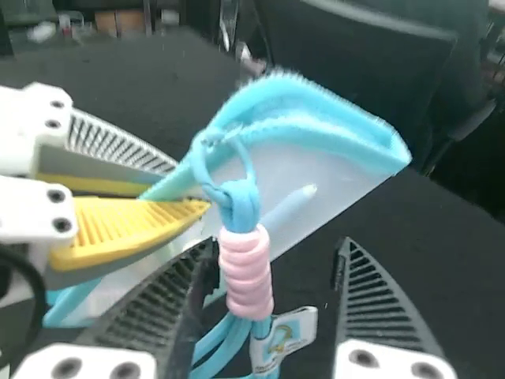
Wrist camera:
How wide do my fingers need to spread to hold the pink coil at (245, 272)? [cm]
The physical width of the pink coil at (245, 272) comes out to 1.7 cm.
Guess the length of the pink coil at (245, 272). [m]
The estimate for the length of the pink coil at (245, 272) is 0.030 m.
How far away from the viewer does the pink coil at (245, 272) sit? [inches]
The pink coil at (245, 272) appears at a camera distance of 4.7 in.
